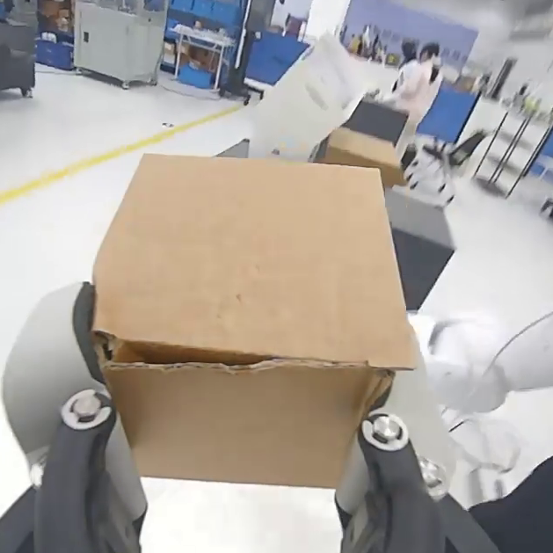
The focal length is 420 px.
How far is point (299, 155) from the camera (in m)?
1.219
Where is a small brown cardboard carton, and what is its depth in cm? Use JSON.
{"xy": [249, 331], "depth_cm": 9.5}
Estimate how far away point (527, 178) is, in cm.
604.1
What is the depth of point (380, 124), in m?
3.580
